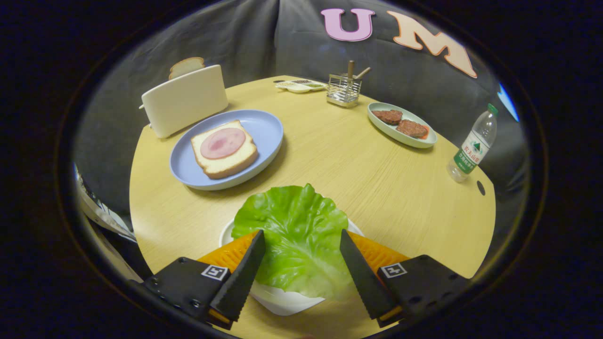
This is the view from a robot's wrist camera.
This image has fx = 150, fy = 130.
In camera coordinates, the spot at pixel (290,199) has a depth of 159 mm.
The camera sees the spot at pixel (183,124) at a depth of 276 mm.
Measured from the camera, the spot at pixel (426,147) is 270 mm away.
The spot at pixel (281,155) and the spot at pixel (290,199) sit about 118 mm from each other.
